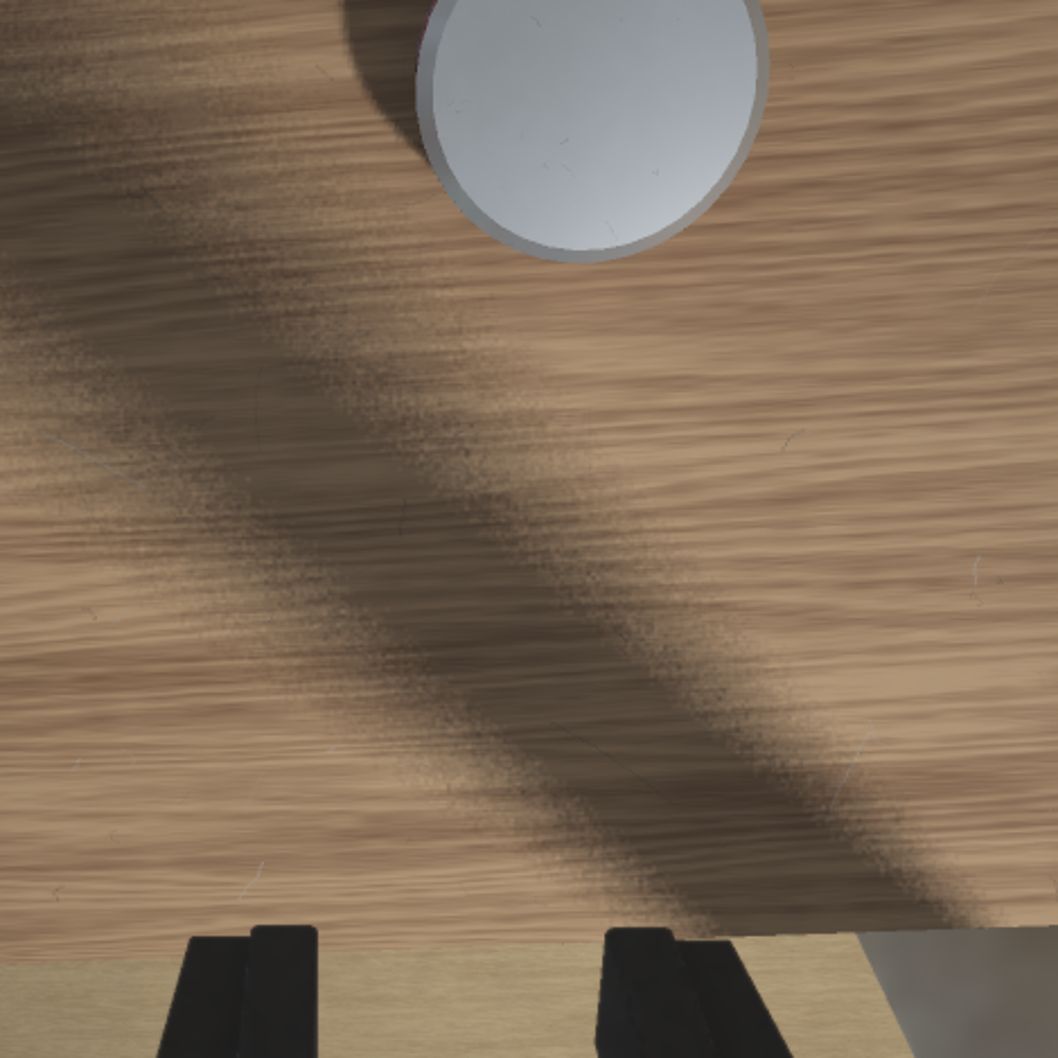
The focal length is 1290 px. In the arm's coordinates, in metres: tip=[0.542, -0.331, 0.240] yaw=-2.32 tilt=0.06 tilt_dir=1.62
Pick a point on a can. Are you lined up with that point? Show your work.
Can: at (589, 116)
Spot straight below the gripper: (418, 276)
Error right in the picture ≈ 0.040 m
Error up in the picture ≈ 0.047 m
Picture right, in the arm's axes = (cos(yaw), sin(yaw)) = (cos(-2.32), sin(-2.32)) = (-0.681, -0.732)
Picture up, in the arm's axes = (-sin(yaw), cos(yaw)) = (0.732, -0.681)
Move = error right × picture right + error up × picture up = 0.040 × (-0.681, -0.732) + 0.047 × (0.732, -0.681) = (0.007, -0.061) m
New position = tip + move = (0.542, -0.331) + (0.007, -0.061) = (0.549, -0.392) m
Distance to move = √(0.007² + (-0.061)²) = 0.061 m
Lined up (within 0.02 m)? 0.061 ≥ 0.02, so no
